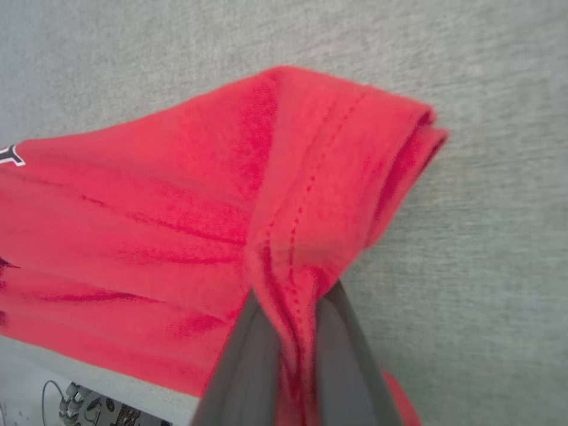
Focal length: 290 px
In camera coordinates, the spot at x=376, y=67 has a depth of 93 millimeters.
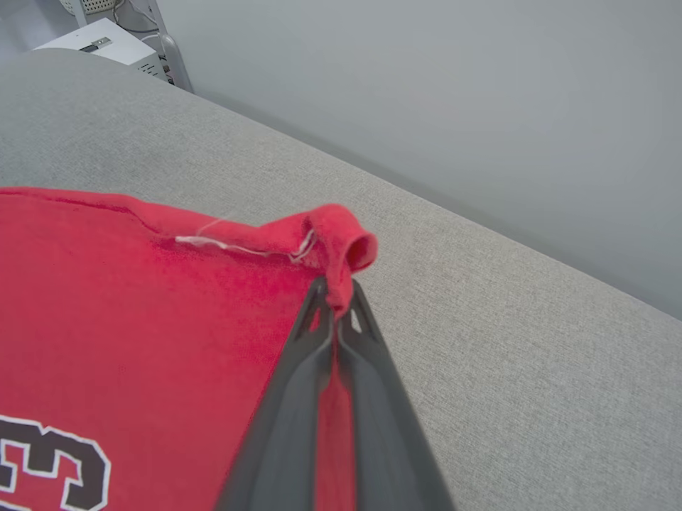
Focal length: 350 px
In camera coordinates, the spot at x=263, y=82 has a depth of 644 millimeters.
